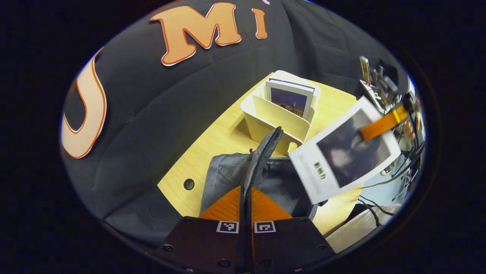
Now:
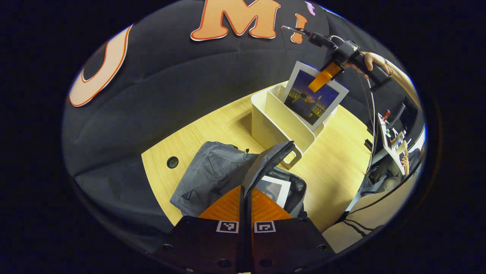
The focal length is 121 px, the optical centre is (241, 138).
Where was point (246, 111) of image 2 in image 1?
[239, 117]
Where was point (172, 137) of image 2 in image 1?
[180, 160]
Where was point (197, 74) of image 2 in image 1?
[182, 97]
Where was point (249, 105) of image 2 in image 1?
[240, 111]
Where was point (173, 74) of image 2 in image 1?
[160, 103]
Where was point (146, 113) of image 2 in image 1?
[148, 146]
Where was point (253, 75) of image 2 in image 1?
[233, 82]
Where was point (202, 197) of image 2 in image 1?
hidden
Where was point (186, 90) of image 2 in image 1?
[178, 115]
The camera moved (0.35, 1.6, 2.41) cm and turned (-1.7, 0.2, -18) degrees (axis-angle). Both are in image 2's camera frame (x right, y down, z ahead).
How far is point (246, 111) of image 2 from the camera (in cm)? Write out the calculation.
In image 1: (239, 117)
Lens distortion: small
Corrected for the turn = (239, 117) rotated by (1.7, -0.2, 18) degrees = (246, 114)
Shift in y = 114 − 111 = 3 px, too small to triangulate
Depth ≈ 60.9 cm
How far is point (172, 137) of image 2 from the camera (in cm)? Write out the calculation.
In image 1: (180, 160)
Lens distortion: too large to triangulate
Depth ≈ 51.2 cm
